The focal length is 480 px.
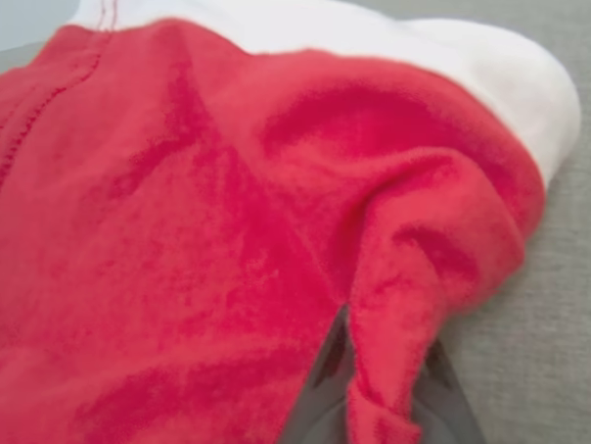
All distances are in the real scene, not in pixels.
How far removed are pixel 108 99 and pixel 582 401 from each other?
0.13 meters

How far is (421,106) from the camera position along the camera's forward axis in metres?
0.09

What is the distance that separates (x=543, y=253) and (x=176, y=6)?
0.11m

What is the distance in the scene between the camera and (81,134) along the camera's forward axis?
0.13 metres

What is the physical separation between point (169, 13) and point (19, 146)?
0.05m

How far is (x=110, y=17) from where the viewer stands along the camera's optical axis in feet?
0.50

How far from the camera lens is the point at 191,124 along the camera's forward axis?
0.435 feet

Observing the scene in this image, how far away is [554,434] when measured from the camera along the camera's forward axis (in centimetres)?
7.6

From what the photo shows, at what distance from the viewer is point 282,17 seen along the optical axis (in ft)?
0.41

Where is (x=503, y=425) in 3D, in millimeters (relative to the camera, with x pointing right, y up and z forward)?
(39, -39, 81)

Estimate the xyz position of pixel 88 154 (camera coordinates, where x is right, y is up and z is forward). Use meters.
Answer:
(-0.049, 0.015, 0.132)

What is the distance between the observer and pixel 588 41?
0.16m

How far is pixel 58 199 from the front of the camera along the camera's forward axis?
128mm

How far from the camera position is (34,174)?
0.13m

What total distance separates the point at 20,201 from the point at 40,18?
56.3 centimetres

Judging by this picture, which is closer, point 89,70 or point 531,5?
point 89,70

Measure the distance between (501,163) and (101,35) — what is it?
0.11m

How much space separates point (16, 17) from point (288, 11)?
1.976 feet

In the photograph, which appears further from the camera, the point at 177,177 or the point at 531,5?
the point at 531,5

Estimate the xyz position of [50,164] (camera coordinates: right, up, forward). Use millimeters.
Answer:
(-58, 13, 133)
